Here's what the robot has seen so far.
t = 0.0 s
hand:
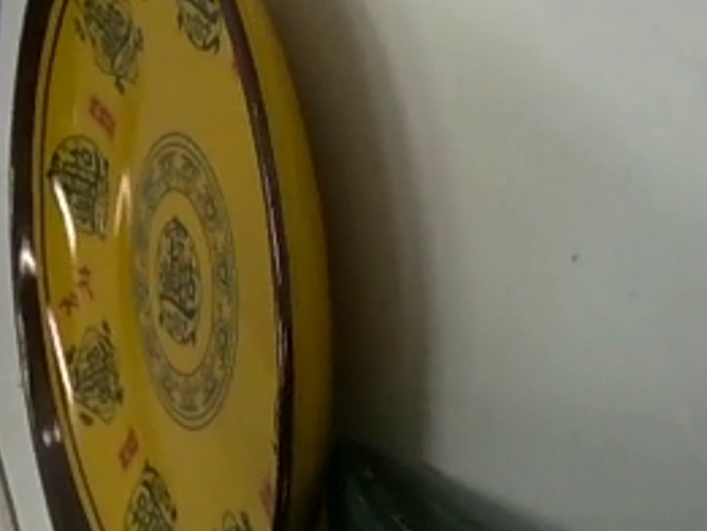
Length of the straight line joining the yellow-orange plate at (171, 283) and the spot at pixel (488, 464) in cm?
Approximately 10.2 centimeters.
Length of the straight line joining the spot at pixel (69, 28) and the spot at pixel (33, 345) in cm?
Approximately 8.2 centimeters.
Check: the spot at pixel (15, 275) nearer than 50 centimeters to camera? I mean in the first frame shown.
Yes.
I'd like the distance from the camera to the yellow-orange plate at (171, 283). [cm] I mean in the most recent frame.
Approximately 20.5 centimeters.
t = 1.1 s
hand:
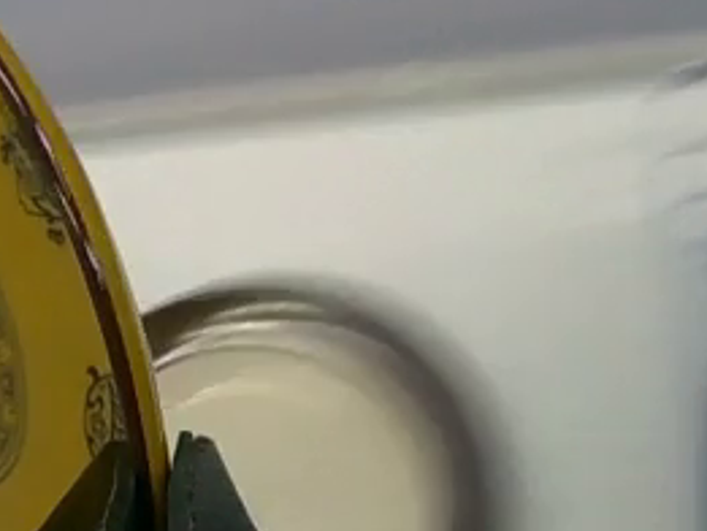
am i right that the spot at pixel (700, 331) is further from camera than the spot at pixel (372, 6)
No.
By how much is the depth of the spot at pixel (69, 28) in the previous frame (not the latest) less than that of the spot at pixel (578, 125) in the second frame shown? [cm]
33.0 centimeters.
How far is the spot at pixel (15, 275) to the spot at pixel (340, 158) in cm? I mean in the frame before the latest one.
Approximately 15.0 centimeters.
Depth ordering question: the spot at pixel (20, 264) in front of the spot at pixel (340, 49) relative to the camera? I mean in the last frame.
Yes.
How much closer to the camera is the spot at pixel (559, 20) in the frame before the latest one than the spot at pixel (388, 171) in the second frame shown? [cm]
46.1 centimeters.
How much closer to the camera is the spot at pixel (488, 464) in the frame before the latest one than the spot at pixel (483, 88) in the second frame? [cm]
47.5 centimeters.
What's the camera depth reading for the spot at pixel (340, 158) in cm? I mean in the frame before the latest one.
Approximately 14.3 centimeters.
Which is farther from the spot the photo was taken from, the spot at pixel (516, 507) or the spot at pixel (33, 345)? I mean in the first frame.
The spot at pixel (33, 345).
